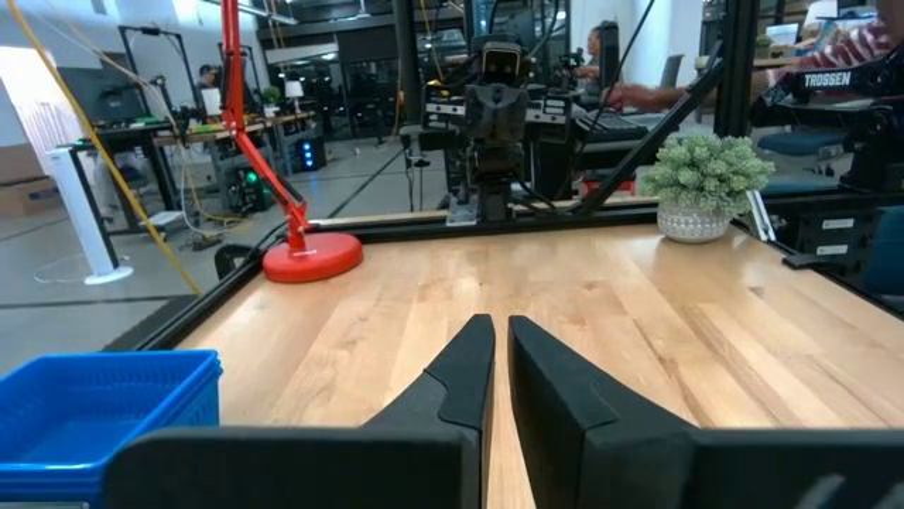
What's the hand-relative offset to the blue basket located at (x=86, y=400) in millimetres?
Answer:
left 297, down 167, forward 195
